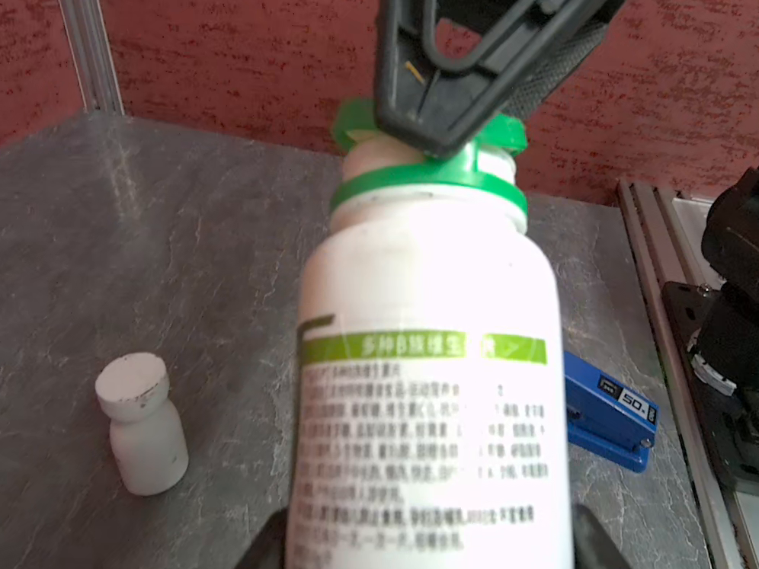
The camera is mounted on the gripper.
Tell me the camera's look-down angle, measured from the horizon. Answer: ~38°.
